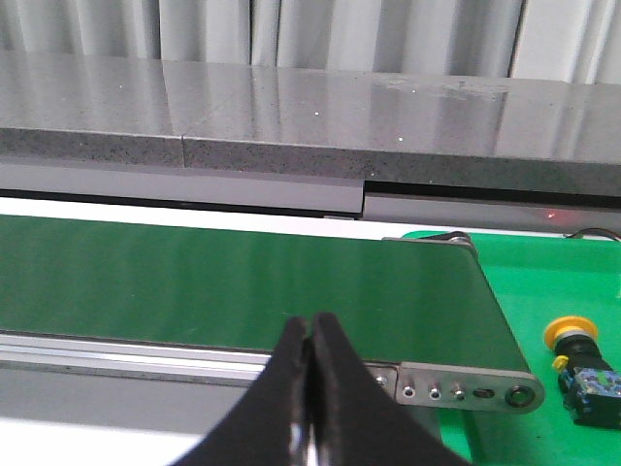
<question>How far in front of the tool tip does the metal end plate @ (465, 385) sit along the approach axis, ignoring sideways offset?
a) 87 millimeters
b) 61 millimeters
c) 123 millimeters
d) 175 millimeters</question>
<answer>c</answer>
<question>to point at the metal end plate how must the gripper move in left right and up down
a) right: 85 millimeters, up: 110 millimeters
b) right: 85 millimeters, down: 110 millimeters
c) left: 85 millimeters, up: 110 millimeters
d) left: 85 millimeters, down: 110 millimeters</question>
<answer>b</answer>
